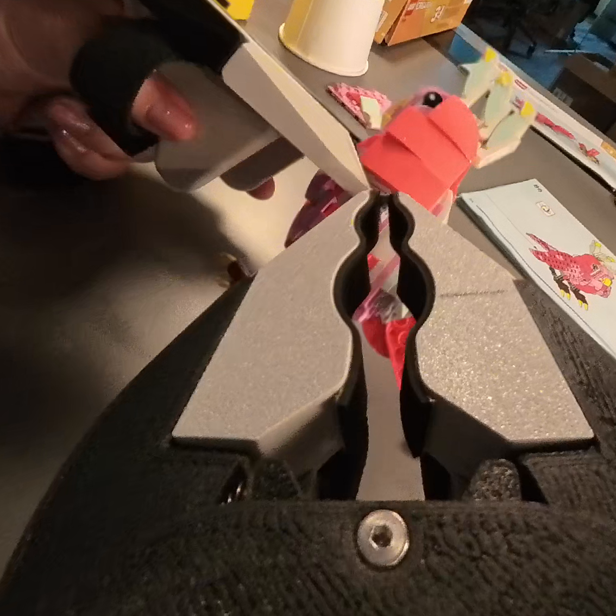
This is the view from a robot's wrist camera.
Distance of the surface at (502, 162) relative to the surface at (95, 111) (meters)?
The vector from the surface at (95, 111) to the surface at (502, 162) has a length of 0.343 meters.
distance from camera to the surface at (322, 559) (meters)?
The camera depth at the surface at (322, 559) is 0.054 meters.
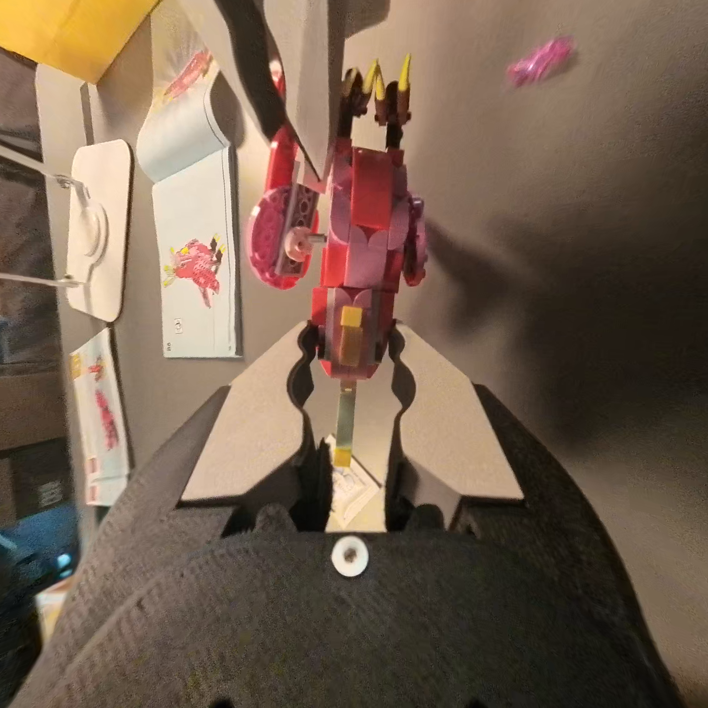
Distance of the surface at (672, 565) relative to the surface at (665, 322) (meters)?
The vector from the surface at (665, 322) to the surface at (672, 565) has a length of 0.118 meters.
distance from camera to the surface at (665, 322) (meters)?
The camera depth at the surface at (665, 322) is 0.142 meters.
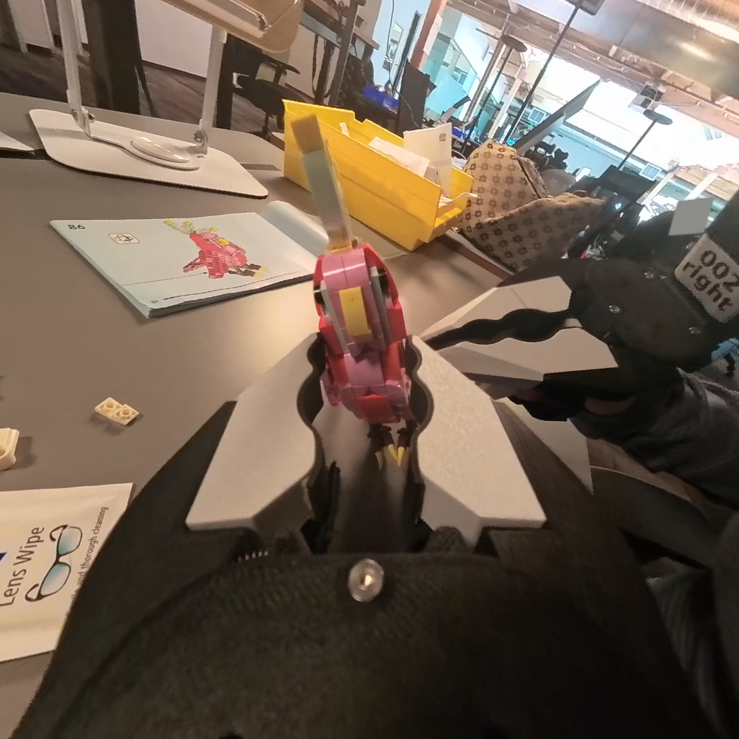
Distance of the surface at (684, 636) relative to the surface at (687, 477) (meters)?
The vector from the surface at (687, 477) to the surface at (684, 636) has a length of 0.109 meters.
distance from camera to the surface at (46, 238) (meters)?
The camera depth at the surface at (46, 238) is 0.226 meters.
